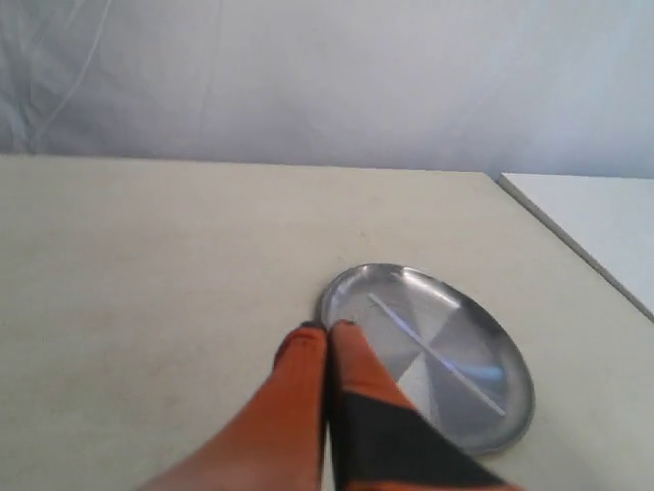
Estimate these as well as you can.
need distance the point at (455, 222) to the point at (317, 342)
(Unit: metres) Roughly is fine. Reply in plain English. The real-world distance between the point at (455, 222) and the point at (317, 342) is approximately 0.80 m.
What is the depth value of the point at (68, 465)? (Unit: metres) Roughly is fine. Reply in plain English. In camera coordinates, the point at (68, 465) has a depth of 0.37 m.
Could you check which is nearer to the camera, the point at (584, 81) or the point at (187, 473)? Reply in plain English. Of the point at (584, 81) and the point at (187, 473), the shallower in depth is the point at (187, 473).
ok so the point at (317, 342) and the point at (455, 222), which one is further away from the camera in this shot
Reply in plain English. Between the point at (317, 342) and the point at (455, 222), the greater distance from the camera belongs to the point at (455, 222).
